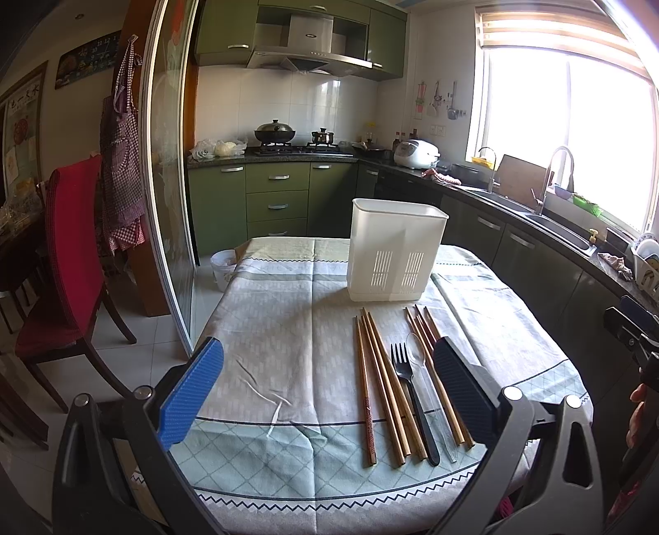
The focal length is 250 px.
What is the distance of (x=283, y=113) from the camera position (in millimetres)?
1942

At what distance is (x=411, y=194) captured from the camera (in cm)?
140.8

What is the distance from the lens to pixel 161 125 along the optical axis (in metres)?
0.781

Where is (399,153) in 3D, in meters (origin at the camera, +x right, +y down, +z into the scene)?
(0.517, -0.833, 1.633)

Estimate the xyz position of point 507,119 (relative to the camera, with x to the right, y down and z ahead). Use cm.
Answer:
(126.7, -105.7, 121.2)

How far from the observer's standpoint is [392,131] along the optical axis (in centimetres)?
206.5

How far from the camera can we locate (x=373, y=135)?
7.459 ft

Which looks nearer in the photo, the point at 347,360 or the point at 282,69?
the point at 347,360

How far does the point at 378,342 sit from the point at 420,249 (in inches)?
6.15

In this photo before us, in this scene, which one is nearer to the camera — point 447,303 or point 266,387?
point 266,387

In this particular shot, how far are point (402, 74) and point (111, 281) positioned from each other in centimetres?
307.0

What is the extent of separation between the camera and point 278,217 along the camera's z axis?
74.17 inches

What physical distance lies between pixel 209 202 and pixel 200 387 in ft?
5.859

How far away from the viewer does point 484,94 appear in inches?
50.49

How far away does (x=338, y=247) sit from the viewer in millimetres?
596

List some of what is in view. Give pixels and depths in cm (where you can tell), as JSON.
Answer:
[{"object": "white slotted utensil holder", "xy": [396, 251], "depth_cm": 37.4}, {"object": "sliding glass door", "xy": [165, 164]}, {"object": "black plastic fork", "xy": [412, 395], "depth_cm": 26.3}, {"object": "clothed table", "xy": [280, 329], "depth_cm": 35.1}, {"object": "small white bin", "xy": [223, 267], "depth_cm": 150.0}, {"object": "red chair", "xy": [70, 263]}]

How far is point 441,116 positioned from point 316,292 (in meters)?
1.971

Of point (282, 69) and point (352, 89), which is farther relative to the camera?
point (352, 89)
